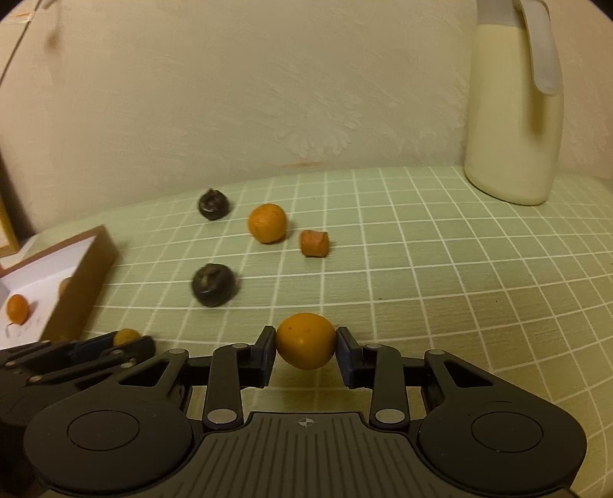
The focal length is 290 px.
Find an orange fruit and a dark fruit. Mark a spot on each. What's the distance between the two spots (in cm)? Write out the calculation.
Orange fruit: at (305, 341), depth ≈ 12.6 cm
Dark fruit: at (213, 282), depth ≈ 22.2 cm
Gap across the image ≈ 7.7 cm
Depth gap = 22.2 − 12.6 = 9.6 cm
Straight-line distance = √(gap across the image² + depth gap²) = √(7.7² + 9.6²) = 12.3 cm
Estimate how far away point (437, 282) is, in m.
0.213
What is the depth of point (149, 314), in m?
0.234
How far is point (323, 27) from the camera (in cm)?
28.1
